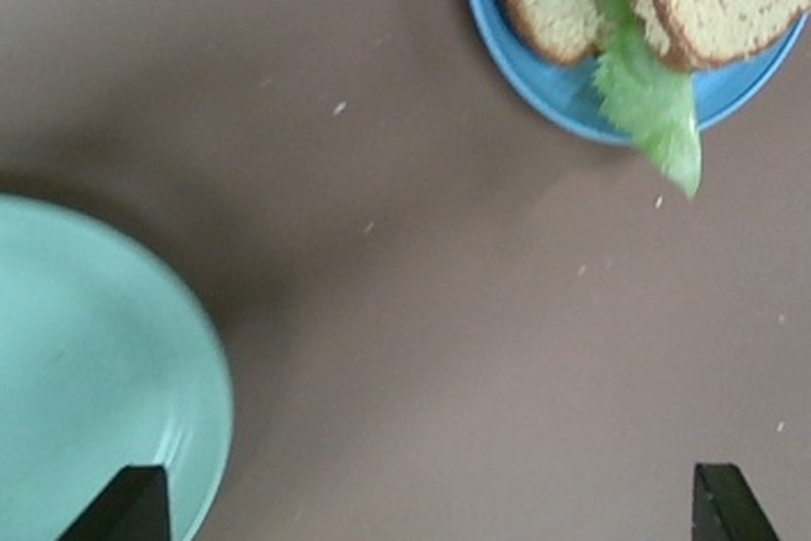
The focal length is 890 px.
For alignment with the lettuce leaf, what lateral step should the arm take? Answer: right 0.077 m
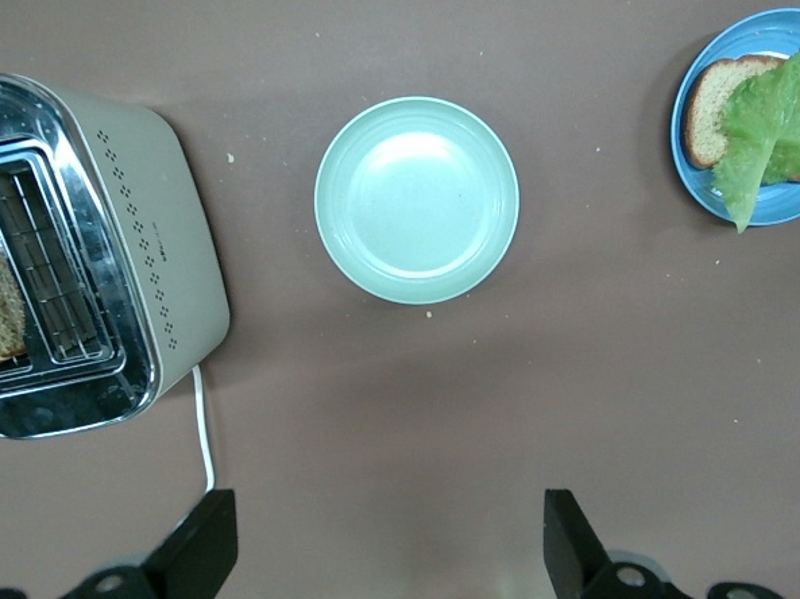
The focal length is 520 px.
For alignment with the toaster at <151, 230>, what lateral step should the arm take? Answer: left 0.201 m
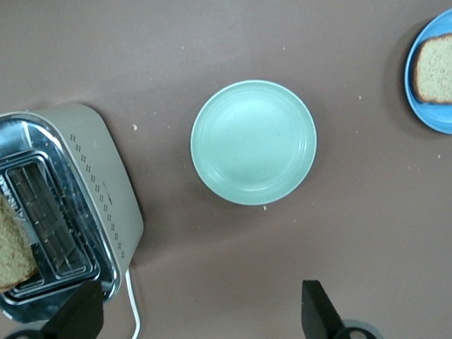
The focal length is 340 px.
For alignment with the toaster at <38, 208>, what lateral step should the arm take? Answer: left 0.206 m
